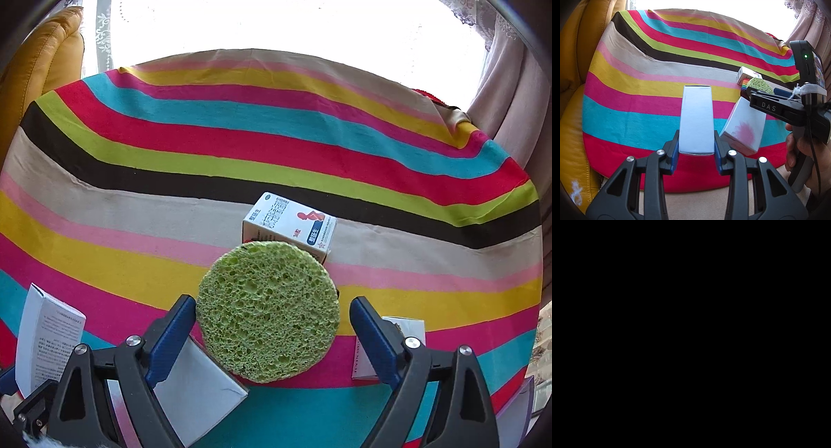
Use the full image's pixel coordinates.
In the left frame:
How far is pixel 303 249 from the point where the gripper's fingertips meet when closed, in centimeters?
4.1

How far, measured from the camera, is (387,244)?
0.690 ft

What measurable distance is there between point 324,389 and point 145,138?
0.383 metres

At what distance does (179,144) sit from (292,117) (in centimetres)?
18.5

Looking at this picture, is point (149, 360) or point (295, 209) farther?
point (295, 209)

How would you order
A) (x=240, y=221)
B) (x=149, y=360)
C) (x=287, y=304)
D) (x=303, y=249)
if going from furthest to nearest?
(x=240, y=221), (x=303, y=249), (x=287, y=304), (x=149, y=360)

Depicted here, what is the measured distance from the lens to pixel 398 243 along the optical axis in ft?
0.703

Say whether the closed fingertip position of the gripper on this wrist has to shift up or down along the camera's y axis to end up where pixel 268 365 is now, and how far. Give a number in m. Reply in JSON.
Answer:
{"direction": "down", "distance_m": 0.028}

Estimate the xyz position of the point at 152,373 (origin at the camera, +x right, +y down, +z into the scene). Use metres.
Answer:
(-0.044, 0.050, 0.057)

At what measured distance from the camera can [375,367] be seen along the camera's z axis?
0.071 meters

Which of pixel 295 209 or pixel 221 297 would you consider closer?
pixel 221 297

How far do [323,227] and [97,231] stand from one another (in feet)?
0.772

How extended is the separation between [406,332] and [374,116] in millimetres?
381

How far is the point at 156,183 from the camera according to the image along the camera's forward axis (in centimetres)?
23.2

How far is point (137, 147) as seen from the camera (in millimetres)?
255

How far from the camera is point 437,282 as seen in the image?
18.4cm

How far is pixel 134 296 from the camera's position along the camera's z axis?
14.5cm

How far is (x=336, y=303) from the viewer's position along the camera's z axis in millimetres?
107

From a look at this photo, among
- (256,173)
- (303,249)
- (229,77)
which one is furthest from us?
(229,77)

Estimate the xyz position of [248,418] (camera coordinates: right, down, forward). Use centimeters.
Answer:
(-1.6, 11.9, 10.2)

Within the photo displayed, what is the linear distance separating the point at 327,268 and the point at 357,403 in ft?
0.394

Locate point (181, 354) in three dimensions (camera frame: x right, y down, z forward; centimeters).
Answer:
(-5.0, 6.3, 9.6)

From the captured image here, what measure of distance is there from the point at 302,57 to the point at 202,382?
496mm

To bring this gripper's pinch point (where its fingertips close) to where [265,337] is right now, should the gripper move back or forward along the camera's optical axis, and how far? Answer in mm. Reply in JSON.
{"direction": "back", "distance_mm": 31}

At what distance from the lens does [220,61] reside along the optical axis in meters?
0.300

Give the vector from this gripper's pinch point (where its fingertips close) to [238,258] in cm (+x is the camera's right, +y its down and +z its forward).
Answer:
(-1.9, -2.5, -1.5)
